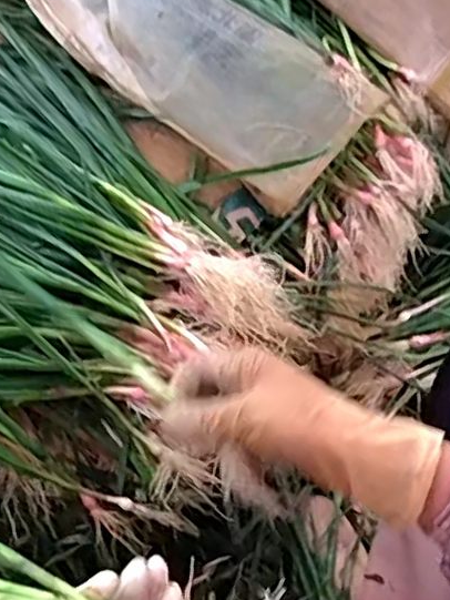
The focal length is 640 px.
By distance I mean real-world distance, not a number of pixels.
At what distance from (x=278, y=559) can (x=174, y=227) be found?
1.296ft

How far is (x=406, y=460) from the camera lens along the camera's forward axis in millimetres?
356

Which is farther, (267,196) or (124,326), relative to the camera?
(267,196)

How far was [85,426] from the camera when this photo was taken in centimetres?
56.5

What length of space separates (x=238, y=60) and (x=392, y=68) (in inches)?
8.16

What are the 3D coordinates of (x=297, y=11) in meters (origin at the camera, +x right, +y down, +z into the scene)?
(0.090, -0.361, 0.846)

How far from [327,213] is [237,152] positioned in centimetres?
11.9

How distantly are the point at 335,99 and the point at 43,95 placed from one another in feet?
0.984

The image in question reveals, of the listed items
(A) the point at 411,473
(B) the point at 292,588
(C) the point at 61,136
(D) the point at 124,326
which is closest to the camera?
(A) the point at 411,473

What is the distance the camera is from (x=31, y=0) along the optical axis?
27.52 inches

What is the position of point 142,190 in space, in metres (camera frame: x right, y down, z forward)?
(-0.082, -0.107, 0.641)

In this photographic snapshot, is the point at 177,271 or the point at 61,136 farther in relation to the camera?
the point at 61,136

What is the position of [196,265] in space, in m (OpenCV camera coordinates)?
(-0.025, -0.030, 0.570)

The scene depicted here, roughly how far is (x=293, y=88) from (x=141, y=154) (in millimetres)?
176

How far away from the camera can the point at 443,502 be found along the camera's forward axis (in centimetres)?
36.3

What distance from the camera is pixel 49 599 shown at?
337 mm

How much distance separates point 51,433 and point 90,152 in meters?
0.276

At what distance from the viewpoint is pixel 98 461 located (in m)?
0.577

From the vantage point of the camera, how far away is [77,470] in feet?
1.835

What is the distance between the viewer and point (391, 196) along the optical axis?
718mm

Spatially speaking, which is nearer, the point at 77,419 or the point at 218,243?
the point at 77,419

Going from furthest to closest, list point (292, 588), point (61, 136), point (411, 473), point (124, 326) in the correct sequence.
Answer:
point (292, 588), point (61, 136), point (124, 326), point (411, 473)

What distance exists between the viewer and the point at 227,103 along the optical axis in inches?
26.65
